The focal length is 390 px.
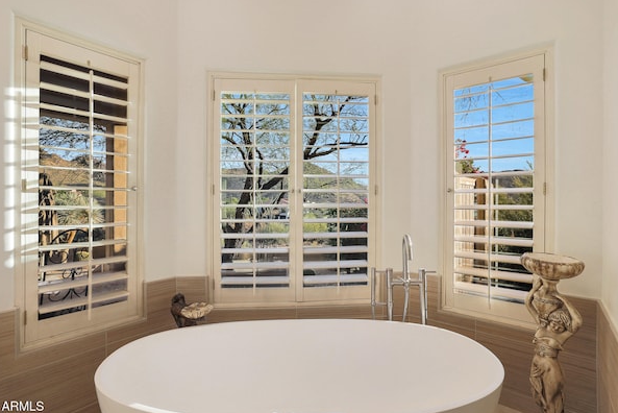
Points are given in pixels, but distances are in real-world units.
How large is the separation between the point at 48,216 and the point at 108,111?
0.72 m

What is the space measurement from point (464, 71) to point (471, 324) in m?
1.67

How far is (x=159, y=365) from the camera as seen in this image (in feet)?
6.13

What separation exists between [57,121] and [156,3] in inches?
42.0

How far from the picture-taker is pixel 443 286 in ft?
8.81

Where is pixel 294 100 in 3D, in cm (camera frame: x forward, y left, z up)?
(275, 10, 75)

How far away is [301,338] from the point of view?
2183 mm

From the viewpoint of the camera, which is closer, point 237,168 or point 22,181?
point 22,181

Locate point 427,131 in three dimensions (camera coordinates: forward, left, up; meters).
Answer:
(2.76, -0.84, 0.53)

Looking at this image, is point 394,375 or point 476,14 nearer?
point 394,375

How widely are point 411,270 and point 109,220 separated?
6.65 ft

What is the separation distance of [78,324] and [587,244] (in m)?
2.84

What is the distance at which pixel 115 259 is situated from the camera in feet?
7.60

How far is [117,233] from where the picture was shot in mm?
2362

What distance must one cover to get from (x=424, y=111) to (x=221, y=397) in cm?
223

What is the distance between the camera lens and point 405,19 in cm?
283

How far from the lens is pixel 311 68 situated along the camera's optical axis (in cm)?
274

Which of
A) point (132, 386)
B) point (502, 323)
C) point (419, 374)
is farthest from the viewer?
point (502, 323)

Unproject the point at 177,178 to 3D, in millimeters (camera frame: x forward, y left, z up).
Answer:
(2672, 913, 192)

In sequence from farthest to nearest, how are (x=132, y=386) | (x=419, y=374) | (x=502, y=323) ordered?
(x=502, y=323)
(x=419, y=374)
(x=132, y=386)

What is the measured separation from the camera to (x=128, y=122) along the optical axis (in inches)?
94.3

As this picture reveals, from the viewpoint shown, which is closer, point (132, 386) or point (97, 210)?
point (132, 386)

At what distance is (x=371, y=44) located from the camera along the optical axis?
2.80 metres
